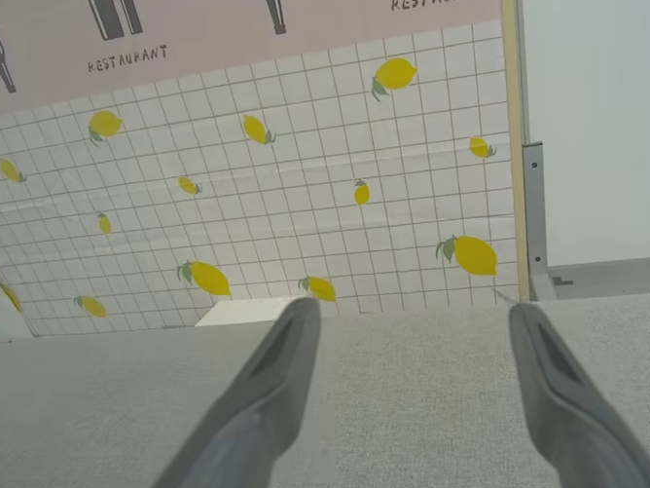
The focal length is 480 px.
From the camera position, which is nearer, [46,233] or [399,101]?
[399,101]

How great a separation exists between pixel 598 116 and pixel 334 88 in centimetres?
53.5

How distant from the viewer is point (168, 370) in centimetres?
45.8

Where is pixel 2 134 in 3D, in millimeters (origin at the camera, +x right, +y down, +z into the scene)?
(-675, -230, 1128)

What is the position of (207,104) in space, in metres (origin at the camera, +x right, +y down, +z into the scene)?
(-0.214, -0.262, 0.963)

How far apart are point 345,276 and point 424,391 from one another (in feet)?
2.255

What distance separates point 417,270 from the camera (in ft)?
3.171

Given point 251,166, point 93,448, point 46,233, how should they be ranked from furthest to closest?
point 46,233
point 251,166
point 93,448

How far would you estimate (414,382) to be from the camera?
349 millimetres

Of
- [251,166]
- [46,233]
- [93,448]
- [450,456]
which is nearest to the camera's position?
[450,456]

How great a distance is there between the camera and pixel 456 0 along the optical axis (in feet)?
2.532

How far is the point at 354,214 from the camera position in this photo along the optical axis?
0.963 meters

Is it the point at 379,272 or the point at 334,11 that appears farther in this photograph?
the point at 379,272

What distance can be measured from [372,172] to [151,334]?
516mm

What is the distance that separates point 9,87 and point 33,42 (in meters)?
0.119

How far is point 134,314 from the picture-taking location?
4.075 feet

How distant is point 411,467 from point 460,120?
68.9cm

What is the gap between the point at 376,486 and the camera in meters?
0.268

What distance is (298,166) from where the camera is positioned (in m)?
0.959

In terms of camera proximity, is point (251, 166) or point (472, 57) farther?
point (251, 166)

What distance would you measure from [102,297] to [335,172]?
687 mm

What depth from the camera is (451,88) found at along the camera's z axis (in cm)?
82.1

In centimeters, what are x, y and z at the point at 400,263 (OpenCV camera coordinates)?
(15.8, 3.9, 97.4)
